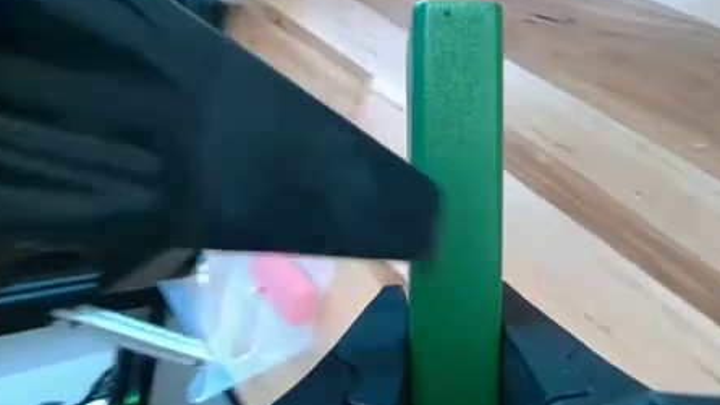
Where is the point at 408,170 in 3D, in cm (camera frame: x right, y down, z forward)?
(0.7, -0.4, 7.5)

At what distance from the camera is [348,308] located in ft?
1.12

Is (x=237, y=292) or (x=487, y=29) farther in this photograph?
(x=237, y=292)

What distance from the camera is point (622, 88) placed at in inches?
7.88

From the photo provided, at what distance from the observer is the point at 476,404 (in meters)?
0.08

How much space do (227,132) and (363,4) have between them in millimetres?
256

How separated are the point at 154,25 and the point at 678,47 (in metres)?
0.18

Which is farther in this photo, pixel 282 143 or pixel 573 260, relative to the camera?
pixel 573 260

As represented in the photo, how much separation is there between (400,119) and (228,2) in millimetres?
203

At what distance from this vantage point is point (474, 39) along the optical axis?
0.08m

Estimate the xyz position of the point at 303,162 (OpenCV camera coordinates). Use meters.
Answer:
(-0.008, -0.005, 0.072)

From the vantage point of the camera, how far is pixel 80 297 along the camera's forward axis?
50.4cm

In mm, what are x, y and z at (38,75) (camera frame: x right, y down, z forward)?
(-41, -16, 69)

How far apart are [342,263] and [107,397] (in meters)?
0.50

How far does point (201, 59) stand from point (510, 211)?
19.7cm

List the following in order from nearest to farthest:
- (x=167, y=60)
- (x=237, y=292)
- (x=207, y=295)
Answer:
(x=167, y=60) → (x=237, y=292) → (x=207, y=295)

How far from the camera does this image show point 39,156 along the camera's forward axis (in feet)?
0.23

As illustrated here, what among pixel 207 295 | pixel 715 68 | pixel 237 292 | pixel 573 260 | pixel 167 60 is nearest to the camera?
pixel 167 60

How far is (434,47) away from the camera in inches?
3.26

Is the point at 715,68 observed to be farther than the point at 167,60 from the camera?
Yes

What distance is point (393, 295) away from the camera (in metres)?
0.10

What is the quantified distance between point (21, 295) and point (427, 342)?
50.1 centimetres

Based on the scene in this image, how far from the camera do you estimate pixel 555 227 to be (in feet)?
0.74
